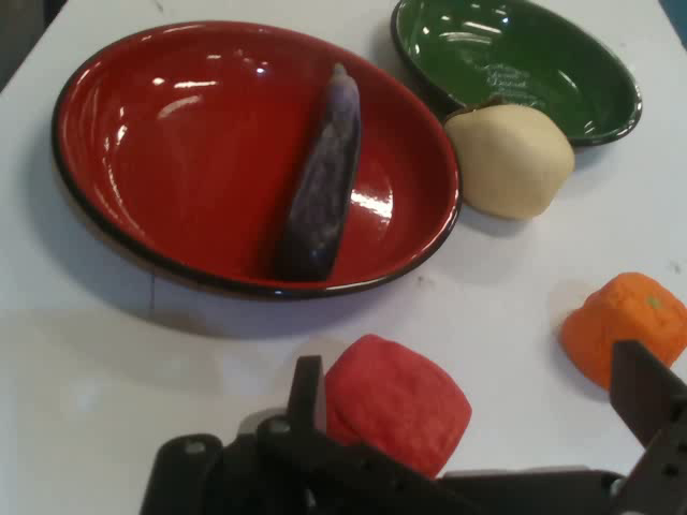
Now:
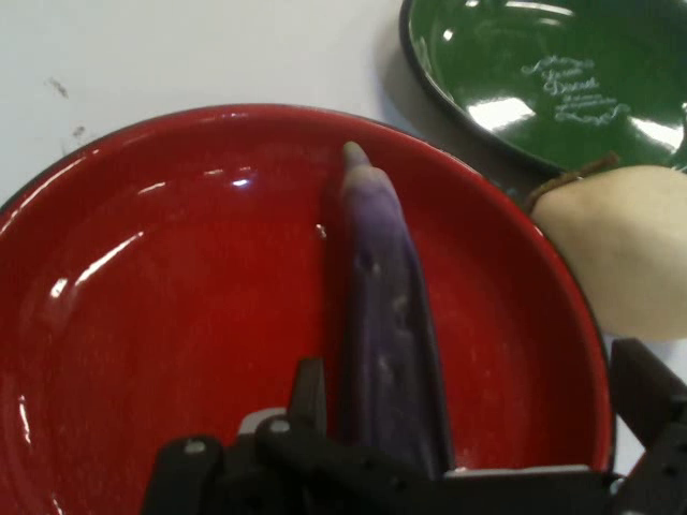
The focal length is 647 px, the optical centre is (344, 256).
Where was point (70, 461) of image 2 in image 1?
[128, 177]
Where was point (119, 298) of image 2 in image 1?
[173, 113]
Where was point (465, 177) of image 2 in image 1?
[406, 96]
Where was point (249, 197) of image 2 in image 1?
[267, 81]
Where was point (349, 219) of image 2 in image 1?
[325, 100]
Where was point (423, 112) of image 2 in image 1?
[396, 73]
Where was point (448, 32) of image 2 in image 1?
[426, 29]
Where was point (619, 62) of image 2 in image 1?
[547, 78]
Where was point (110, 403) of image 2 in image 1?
[156, 159]
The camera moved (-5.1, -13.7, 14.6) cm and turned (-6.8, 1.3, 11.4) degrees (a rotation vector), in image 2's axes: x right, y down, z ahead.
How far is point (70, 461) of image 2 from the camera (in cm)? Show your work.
In image 1: (128, 177)
Lens distortion: small
Without the rotation = (128, 177) rotated by (6.8, -1.3, -11.4) degrees = (88, 145)
Disparity in y = 145 - 461 = -316 px
Pixels from centre = 145 - 256 = -111 px
Depth = (focal length * move down - pixels from centre * move ahead) / disparity = (647 * (-13.7) - (-111) * 14.6) / (-316) = (-8863.9 - (-1620.6)) / (-316) = -7243.3 / (-316) = 22.9 cm
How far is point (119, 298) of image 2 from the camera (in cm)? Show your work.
In image 1: (173, 113)
Lens distortion: small
Without the rotation = (173, 113) rotated by (6.8, -1.3, -11.4) degrees = (118, 69)
Disparity in y = 69 - 298 = -229 px
Pixels from centre = 69 - 256 = -187 px
Depth = (focal length * move down - pixels from centre * move ahead) / disparity = (647 * (-13.7) - (-187) * 14.6) / (-229) = (-8863.9 - (-2730.2)) / (-229) = -6133.7 / (-229) = 26.8 cm
